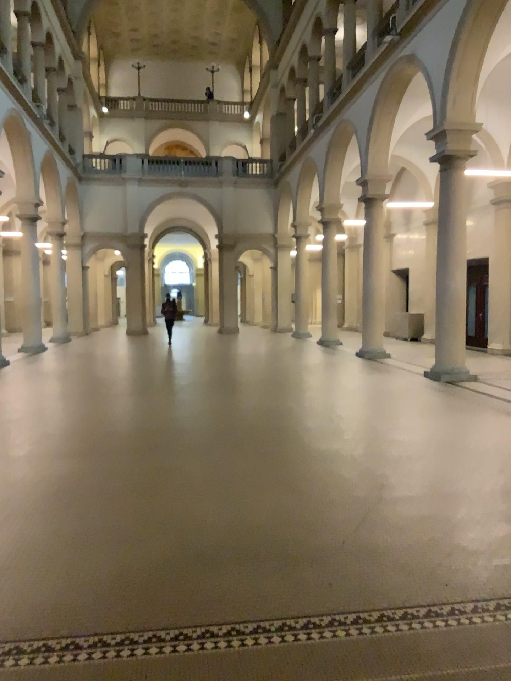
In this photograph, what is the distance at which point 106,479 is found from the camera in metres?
4.76

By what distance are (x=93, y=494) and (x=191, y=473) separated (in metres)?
0.86

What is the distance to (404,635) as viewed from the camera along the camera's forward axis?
2615mm

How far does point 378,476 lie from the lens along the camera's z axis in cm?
478

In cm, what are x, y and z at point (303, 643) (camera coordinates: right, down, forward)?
(22, 139, 256)

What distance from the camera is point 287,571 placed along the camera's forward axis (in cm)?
321

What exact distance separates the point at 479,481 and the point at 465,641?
224 centimetres

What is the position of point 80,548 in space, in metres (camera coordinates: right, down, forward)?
(-1.07, 1.32, 3.51)

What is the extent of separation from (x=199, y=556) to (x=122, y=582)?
1.62ft

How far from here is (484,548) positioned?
138 inches

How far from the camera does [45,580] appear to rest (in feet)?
10.3

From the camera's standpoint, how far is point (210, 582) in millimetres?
3100

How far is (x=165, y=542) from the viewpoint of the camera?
359 centimetres

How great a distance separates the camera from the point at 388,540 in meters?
3.61

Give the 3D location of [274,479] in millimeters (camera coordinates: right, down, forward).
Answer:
(164, 1214, 4742)
